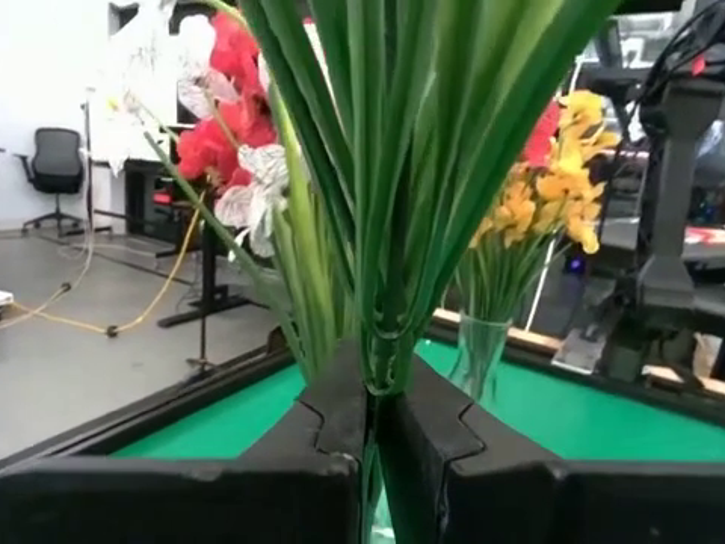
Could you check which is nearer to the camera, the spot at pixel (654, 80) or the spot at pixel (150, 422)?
It's the spot at pixel (150, 422).

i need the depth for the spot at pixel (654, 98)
Depth: 619 mm.

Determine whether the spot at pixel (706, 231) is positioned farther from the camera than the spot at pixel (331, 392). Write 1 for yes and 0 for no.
1

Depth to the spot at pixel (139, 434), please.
Estimated at 449 mm.

